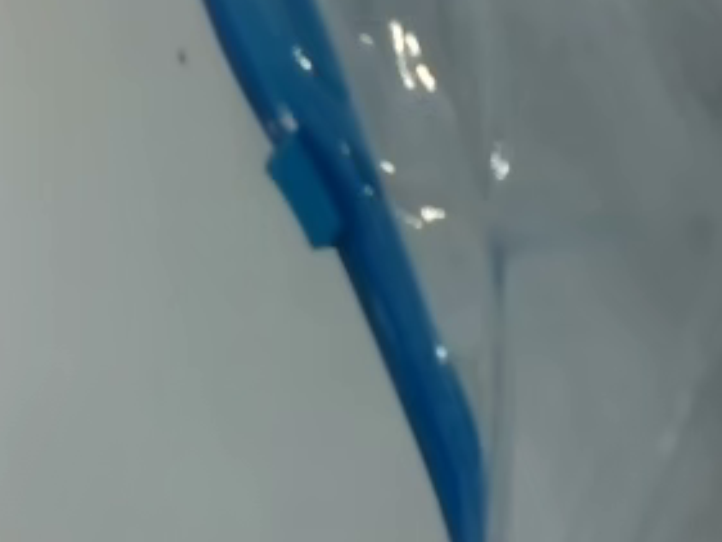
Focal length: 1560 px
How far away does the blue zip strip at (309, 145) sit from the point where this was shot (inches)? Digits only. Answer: 7.5
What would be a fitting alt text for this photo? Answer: A blurry close-up of a blue zip strip with a small slider on the edge of a clear plastic bag.
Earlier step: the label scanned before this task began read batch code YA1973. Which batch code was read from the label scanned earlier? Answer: The batch code read earlier was YA1973.
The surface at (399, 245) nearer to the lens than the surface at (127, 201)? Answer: Yes.
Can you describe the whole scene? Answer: A glossy blue strip with a small blue slider runs diagonally from the top towards the bottom of the view. Clear, shiny plastic lies to its right, and a plain pale grey surface fills the left. The picture is rather blurry.
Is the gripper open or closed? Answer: Can't tell; no gripper is visible.
